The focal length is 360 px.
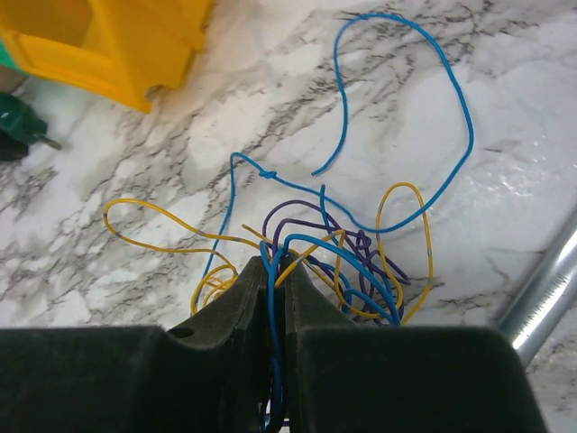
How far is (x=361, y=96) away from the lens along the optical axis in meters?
0.189

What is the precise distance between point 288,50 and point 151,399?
8.35 inches

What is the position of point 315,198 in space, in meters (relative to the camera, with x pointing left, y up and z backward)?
(-0.013, 0.011, -0.196)

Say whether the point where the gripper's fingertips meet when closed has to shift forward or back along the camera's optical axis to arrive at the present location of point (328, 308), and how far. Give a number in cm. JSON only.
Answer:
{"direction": "back", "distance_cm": 6.1}

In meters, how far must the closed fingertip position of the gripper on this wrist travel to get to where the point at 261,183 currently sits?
0.075

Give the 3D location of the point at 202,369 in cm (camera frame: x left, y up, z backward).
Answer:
(1.2, -2.0, -4.6)

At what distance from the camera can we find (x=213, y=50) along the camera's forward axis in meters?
0.234

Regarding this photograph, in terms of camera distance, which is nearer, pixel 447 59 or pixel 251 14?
pixel 447 59

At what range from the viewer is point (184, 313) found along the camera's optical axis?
0.753ft

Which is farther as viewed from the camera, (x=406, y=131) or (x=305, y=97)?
(x=305, y=97)

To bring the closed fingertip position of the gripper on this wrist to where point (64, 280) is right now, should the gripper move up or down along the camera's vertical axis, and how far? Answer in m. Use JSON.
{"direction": "down", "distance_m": 0.031}

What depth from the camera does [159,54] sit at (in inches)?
8.10

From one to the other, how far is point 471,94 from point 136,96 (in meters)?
0.176

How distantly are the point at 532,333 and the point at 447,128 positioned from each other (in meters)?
0.097

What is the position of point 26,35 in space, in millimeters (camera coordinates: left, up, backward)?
(169, 117, -224)

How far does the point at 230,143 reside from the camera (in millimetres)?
223

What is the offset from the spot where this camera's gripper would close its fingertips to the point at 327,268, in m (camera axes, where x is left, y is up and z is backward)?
(-0.026, -0.007, -0.042)

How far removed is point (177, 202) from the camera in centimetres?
23.9

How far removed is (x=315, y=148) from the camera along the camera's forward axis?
0.198 m

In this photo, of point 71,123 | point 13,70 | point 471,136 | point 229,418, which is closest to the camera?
point 229,418

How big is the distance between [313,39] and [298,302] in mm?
168

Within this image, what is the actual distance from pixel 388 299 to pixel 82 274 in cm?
23.9

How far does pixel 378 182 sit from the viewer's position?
18.2 centimetres

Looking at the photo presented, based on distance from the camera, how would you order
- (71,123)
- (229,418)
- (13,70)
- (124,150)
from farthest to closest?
(13,70) > (71,123) > (124,150) > (229,418)

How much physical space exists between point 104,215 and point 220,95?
0.129 m

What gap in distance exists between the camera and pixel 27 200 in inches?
12.36

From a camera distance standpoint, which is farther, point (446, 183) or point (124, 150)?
point (124, 150)
